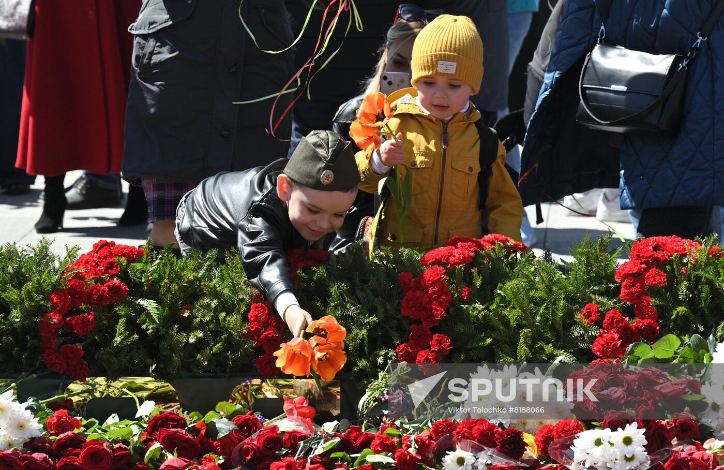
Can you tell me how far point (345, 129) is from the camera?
24.9 feet

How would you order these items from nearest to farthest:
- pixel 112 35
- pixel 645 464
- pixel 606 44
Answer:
pixel 645 464 → pixel 606 44 → pixel 112 35

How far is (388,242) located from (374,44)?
7.80ft

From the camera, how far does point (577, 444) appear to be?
14.8 feet

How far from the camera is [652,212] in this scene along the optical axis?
7152mm

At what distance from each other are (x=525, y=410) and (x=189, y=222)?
7.05 feet

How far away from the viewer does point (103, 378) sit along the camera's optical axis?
537cm

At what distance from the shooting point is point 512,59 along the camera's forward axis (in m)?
12.5

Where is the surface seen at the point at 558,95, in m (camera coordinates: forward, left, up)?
(7.55, -0.80, 0.57)

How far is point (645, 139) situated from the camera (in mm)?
6937

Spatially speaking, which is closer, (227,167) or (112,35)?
(227,167)

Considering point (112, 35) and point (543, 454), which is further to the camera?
point (112, 35)

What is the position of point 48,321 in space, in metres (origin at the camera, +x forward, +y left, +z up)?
(5.38, 0.91, -0.25)

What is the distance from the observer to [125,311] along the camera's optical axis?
18.0ft

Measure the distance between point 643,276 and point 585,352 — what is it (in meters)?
0.31

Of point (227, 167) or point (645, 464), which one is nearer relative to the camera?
point (645, 464)

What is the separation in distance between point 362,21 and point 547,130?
165 cm

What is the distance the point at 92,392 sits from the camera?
17.3ft

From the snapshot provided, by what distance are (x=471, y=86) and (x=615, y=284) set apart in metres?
1.23

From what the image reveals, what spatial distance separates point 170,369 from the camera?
5312 millimetres

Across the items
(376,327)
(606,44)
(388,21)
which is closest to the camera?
(376,327)

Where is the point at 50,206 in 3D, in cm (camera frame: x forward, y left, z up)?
(1137, 190, 18)

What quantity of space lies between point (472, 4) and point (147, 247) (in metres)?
3.11
